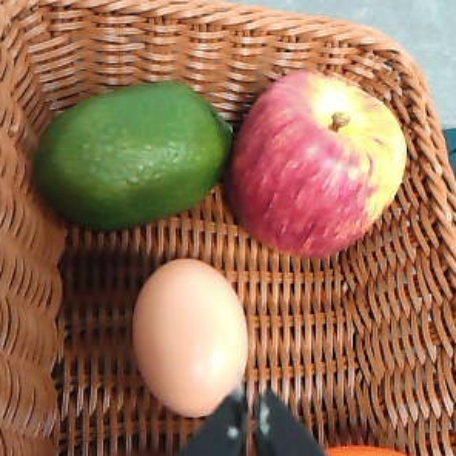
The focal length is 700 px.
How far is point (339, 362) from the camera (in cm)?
30.9
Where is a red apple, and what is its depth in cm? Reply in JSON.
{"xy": [318, 160], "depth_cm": 26.6}
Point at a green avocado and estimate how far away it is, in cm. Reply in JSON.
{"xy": [131, 154], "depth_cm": 26.1}
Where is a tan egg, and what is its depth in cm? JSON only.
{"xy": [190, 335], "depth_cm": 25.3}
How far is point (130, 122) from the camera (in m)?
0.263
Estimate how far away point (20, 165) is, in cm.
26.8
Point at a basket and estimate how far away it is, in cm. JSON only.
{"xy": [6, 338], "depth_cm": 23.1}
